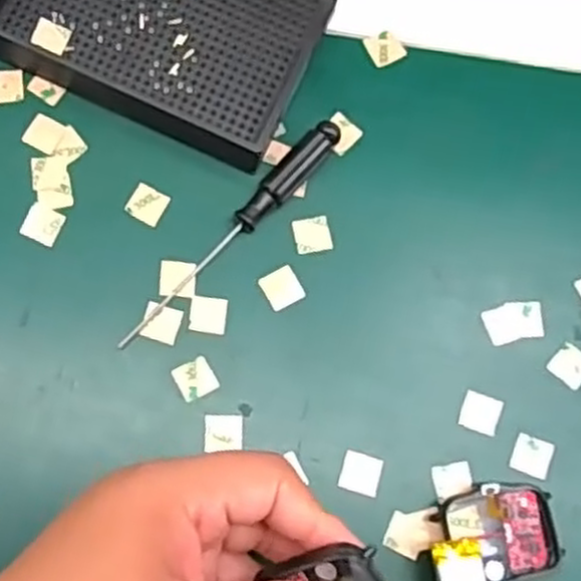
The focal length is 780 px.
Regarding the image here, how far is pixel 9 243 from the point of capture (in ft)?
1.068

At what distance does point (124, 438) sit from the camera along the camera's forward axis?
1.037ft

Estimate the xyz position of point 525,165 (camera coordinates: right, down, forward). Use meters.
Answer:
(0.103, -0.056, 0.373)

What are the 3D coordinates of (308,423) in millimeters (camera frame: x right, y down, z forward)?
(7, 56, 329)

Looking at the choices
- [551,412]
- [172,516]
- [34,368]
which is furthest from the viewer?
[551,412]

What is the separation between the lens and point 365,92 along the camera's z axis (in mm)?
369

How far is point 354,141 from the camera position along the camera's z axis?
362 millimetres

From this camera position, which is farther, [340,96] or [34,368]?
[340,96]

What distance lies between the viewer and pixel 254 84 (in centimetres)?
34.7

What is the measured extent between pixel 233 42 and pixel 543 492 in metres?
0.230

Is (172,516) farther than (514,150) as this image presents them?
No

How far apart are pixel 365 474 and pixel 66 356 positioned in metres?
0.134

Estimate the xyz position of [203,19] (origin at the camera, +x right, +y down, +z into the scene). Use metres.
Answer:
(-0.040, -0.120, 0.349)

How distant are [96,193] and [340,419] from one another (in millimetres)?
145

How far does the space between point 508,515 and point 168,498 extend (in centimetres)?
15.3

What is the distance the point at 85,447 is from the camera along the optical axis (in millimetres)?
313

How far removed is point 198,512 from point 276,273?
127mm

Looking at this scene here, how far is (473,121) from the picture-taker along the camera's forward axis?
37.3 centimetres

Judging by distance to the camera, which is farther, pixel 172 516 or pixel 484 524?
pixel 484 524

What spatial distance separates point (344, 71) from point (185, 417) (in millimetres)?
174

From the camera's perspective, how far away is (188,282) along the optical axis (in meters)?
0.334

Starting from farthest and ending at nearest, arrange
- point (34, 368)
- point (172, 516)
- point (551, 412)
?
point (551, 412)
point (34, 368)
point (172, 516)

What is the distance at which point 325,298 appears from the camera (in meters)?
0.343
